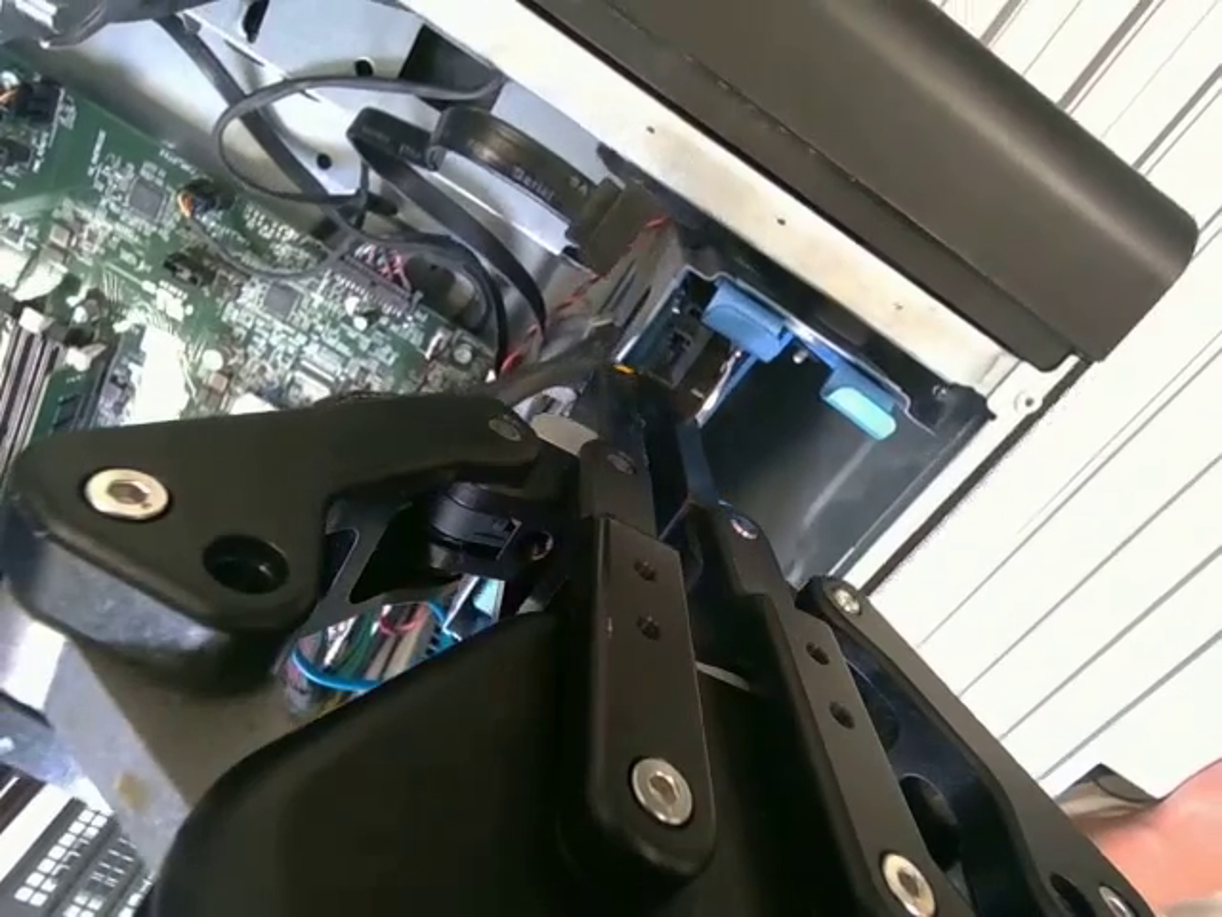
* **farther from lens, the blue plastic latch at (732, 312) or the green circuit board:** The green circuit board.
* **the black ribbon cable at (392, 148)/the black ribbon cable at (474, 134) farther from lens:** The black ribbon cable at (392, 148).
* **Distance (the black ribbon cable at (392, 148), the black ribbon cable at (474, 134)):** 0.056 meters.
